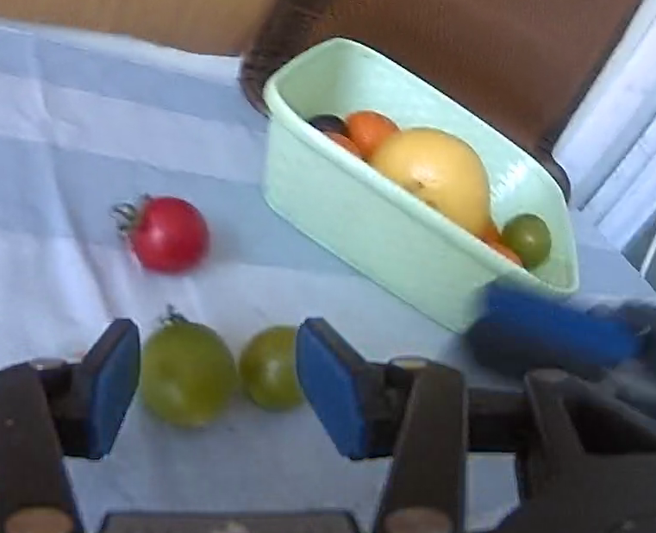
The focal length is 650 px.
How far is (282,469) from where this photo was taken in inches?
7.53

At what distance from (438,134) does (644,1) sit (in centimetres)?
41.8

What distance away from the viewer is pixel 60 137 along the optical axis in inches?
10.07

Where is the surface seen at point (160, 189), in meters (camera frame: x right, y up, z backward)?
(-0.071, 0.033, -0.266)

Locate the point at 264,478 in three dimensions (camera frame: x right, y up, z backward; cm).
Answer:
(-1.7, -6.4, -18.6)

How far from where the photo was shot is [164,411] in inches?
6.79

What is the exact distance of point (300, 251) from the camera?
0.285m

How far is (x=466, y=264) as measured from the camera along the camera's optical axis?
268 millimetres

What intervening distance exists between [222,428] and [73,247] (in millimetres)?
82

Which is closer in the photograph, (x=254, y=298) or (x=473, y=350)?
(x=473, y=350)

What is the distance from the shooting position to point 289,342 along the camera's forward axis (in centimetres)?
19.9

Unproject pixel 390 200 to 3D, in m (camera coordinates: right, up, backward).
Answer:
(0.026, 0.026, -0.260)

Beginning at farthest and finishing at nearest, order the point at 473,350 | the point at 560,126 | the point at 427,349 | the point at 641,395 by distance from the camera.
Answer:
the point at 560,126 → the point at 427,349 → the point at 473,350 → the point at 641,395

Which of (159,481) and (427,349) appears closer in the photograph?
(159,481)

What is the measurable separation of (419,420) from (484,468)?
168 millimetres

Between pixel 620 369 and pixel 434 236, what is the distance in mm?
114

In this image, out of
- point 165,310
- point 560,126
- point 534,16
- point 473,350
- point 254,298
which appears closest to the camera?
point 473,350

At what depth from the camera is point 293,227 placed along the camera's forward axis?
29.7 centimetres

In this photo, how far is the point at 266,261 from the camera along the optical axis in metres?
0.266

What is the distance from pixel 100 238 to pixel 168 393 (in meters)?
0.079

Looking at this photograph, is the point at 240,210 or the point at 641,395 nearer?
the point at 641,395

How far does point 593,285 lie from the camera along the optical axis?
17.73 inches

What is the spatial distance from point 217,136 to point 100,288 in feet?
0.490
